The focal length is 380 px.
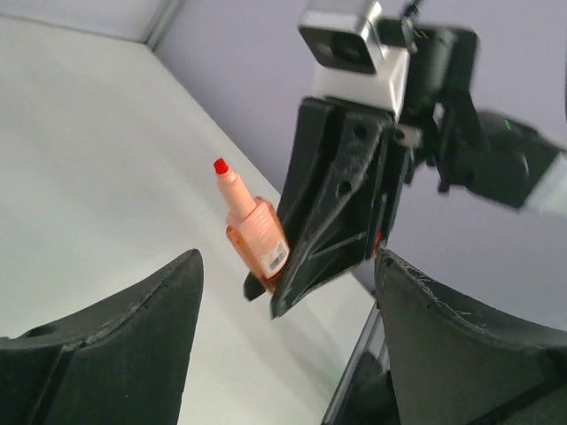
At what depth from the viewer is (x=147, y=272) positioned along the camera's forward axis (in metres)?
0.426

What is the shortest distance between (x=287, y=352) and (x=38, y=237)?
31.0 cm

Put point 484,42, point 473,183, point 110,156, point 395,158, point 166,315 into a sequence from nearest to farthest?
point 166,315 < point 395,158 < point 473,183 < point 110,156 < point 484,42

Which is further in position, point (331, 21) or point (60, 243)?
point (60, 243)

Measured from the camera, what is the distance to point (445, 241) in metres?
0.709

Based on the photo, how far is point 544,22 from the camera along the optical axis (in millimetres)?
561

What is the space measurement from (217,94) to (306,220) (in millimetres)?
663

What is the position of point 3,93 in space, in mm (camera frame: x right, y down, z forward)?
(-334, -142, 459)

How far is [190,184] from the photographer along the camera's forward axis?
587 mm

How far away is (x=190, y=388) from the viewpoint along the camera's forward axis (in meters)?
0.367

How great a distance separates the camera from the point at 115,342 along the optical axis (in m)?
0.077

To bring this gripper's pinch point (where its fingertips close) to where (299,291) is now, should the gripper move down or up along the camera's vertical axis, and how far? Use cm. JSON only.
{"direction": "down", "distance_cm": 2.9}

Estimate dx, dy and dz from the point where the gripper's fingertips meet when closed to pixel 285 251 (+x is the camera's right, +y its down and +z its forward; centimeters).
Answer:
(-0.1, 0.3, 5.7)

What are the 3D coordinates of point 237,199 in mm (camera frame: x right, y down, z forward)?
(-20, -6, 170)

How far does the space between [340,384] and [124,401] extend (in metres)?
0.482

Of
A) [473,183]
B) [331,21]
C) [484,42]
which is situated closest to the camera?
[331,21]

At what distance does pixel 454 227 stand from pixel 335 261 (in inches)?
20.80

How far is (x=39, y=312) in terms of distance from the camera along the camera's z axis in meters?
0.325

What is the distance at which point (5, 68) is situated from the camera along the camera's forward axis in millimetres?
490

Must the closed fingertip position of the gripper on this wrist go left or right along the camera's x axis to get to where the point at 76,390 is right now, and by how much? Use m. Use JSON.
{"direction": "left", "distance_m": 0.036}

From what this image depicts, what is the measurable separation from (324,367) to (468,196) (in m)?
0.400

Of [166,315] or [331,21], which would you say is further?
[331,21]

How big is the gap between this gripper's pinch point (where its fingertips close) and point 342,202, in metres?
0.080

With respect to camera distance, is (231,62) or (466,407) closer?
(466,407)

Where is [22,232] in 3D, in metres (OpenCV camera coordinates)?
(-0.246, 0.019, 0.362)

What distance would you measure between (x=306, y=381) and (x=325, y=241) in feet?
1.018

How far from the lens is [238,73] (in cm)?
78.3
